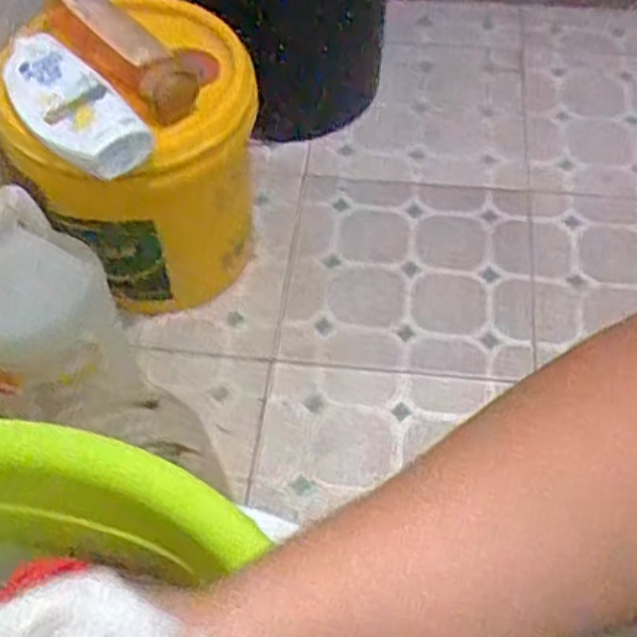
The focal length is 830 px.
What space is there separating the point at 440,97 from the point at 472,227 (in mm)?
228

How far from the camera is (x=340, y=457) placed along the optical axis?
2.887ft

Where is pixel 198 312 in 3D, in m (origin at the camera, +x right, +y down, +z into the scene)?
(-0.140, -0.007, 0.969)

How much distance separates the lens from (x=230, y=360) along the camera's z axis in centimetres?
93.9

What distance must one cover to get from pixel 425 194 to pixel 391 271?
137 millimetres

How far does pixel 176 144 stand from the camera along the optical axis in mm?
789

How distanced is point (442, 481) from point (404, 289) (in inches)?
28.18

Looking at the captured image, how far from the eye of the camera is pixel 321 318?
0.97 meters

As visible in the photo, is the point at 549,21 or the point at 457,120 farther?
the point at 549,21

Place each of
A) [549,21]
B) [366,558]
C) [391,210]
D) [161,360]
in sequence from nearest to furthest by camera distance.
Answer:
[366,558]
[161,360]
[391,210]
[549,21]

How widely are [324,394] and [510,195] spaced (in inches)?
14.83

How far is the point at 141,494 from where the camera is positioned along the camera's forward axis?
0.38 meters

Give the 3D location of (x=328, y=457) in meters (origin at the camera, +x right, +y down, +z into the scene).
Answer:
(0.011, 0.147, 0.881)

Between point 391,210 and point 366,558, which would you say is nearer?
point 366,558

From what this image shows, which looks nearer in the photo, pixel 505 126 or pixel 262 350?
pixel 262 350

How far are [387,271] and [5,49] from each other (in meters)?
0.49

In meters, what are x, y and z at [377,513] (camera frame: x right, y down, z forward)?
(0.020, 0.066, 0.282)

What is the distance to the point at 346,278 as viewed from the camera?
3.291 feet

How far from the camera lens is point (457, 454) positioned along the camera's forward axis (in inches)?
11.52

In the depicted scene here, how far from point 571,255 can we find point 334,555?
0.83m

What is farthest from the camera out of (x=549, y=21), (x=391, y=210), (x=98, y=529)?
(x=549, y=21)

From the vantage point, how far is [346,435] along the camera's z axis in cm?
89.5

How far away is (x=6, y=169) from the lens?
794 millimetres
